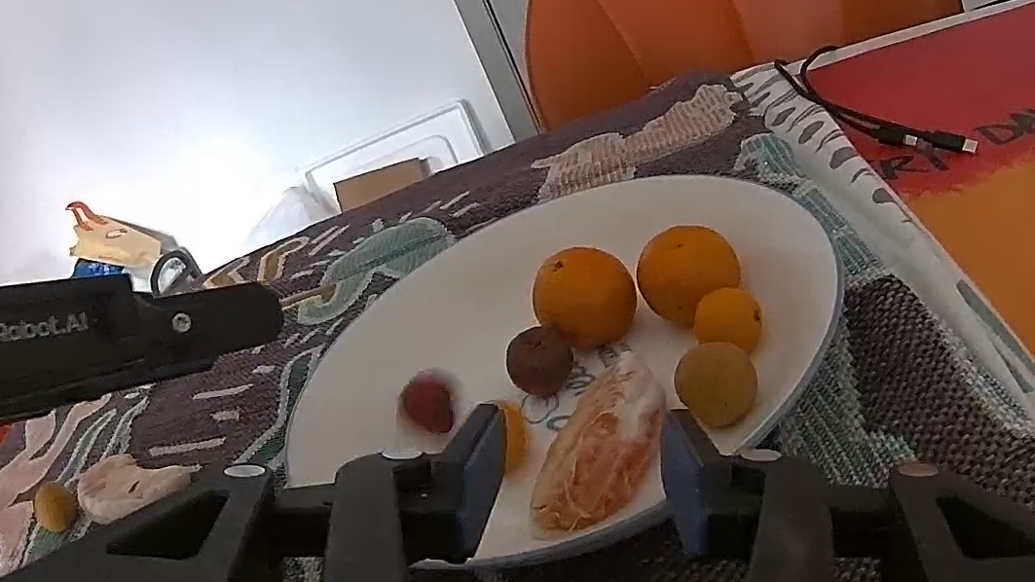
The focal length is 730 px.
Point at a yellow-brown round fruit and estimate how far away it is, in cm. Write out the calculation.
Pixel: (586, 297)
Edge pixels: (533, 298), (636, 298)
Apparent span = 636 - 533 = 103 px
Physical span: about 4.0 cm
Depth = focal length * physical span / apparent span = 730 * 4.0 / 103 = 28.3 cm
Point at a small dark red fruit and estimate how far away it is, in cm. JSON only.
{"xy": [424, 398], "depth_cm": 27.2}
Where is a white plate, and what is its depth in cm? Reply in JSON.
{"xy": [451, 319], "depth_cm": 31.6}
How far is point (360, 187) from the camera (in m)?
1.793
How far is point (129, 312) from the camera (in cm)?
12.7
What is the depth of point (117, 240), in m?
1.749
